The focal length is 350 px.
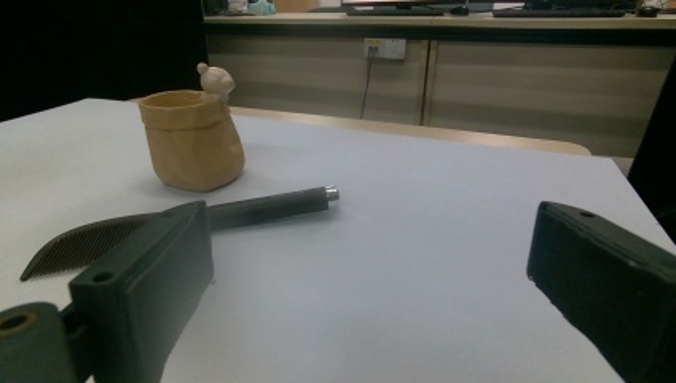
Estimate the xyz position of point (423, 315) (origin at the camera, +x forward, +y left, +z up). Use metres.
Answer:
(0.189, -0.047, -0.068)

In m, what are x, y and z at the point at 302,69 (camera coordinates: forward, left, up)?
(1.628, 0.166, 0.571)

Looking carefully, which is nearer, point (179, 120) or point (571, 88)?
point (179, 120)

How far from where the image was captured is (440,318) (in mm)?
187

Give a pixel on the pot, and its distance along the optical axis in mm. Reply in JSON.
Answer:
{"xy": [192, 139], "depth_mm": 291}

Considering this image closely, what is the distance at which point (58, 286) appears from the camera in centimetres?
21.6

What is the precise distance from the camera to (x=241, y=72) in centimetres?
177.2

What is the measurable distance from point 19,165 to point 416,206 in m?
0.426

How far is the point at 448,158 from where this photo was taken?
36.2 centimetres

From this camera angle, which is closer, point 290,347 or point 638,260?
point 638,260

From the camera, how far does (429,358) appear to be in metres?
0.167

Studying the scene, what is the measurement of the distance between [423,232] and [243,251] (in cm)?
13.0

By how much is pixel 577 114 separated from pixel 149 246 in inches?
60.83

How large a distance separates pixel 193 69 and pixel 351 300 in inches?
55.41

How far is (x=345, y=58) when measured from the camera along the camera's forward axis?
1.514 meters

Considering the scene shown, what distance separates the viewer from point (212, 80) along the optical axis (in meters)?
0.297

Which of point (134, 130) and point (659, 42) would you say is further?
point (659, 42)

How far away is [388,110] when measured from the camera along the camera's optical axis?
1.561 meters
